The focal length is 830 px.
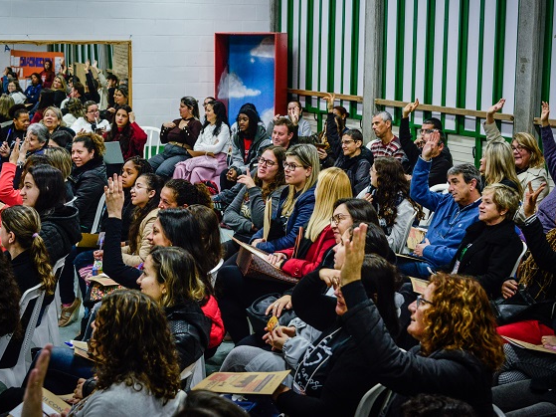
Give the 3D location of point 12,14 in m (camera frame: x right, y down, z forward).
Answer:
(-3.38, -2.47, 10.47)

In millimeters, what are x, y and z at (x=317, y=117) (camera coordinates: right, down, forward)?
(524, -1193, 10959)

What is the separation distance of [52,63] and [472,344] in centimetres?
912

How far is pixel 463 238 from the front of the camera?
4690 millimetres

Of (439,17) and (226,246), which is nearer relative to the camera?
(226,246)

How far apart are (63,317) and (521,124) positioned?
165 inches

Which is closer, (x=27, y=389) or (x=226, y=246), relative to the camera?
(x=27, y=389)

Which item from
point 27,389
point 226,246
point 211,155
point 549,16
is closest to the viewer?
point 27,389

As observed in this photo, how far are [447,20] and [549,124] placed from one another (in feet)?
7.54

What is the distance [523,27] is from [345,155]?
1897 mm

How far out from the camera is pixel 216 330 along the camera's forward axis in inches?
144

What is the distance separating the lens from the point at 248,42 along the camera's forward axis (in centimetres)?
1152

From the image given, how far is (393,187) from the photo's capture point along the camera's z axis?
5310mm

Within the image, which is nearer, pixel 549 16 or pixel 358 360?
pixel 358 360

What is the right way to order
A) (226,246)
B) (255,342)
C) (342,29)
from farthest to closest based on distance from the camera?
(342,29) > (226,246) > (255,342)

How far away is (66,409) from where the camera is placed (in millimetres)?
2877

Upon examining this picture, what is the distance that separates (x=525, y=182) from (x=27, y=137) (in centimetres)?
418

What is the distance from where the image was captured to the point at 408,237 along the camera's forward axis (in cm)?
529

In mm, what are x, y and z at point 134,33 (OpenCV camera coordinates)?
(-1948, -2381, 11227)

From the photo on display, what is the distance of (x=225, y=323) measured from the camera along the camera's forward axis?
4712 millimetres

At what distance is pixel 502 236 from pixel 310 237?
3.35ft

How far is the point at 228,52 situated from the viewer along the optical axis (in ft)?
38.4

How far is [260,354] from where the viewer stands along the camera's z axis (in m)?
3.49
